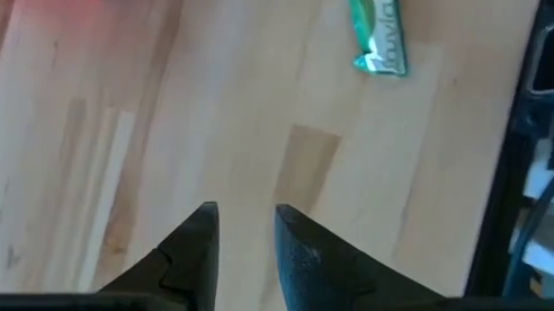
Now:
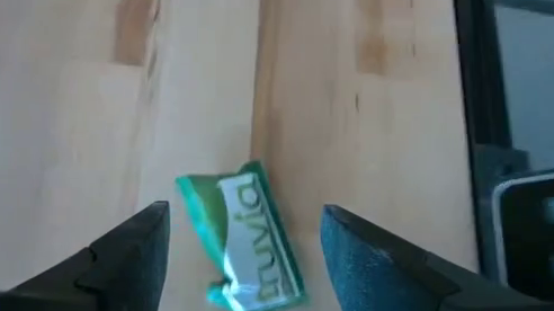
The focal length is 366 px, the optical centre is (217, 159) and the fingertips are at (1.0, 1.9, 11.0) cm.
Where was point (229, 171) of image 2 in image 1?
out of view
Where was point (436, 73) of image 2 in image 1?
out of view
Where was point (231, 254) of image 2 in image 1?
[375, 37]
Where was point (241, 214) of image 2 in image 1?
[382, 19]
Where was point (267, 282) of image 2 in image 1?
[389, 59]
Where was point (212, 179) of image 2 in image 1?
out of view
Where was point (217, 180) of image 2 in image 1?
out of view
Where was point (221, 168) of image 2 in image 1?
out of view
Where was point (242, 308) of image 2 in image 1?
[374, 67]
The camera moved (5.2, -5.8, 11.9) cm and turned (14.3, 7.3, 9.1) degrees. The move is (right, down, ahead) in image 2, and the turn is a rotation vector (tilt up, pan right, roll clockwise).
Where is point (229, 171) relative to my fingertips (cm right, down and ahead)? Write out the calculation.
Match in image 1: out of view, so can't triangulate
Estimated depth: about 13.5 cm
Right of the camera = (x - centre x) * depth / focal length = (229 - 217) * 13.5 / 366 = 0.4 cm
Down from the camera = (y - centre y) * depth / focal length = (171 - 159) * 13.5 / 366 = 0.4 cm
Offset = (right, down, depth) - fingertips = (0.4, 0.4, 13.5) - (1.0, 1.9, 11.0) = (-0.6, -1.5, 2.5) cm
Between the fingers? no
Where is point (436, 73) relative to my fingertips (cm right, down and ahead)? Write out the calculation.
Match in image 1: out of view, so can't triangulate
Estimated depth: about 16.0 cm
Right of the camera = (x - centre x) * depth / focal length = (436 - 217) * 16.0 / 366 = 9.6 cm
Down from the camera = (y - centre y) * depth / focal length = (73 - 159) * 16.0 / 366 = -3.8 cm
Offset = (right, down, depth) - fingertips = (9.6, -3.8, 16.0) - (1.0, 1.9, 11.0) = (8.6, -5.7, 5.0) cm
Between the fingers? no
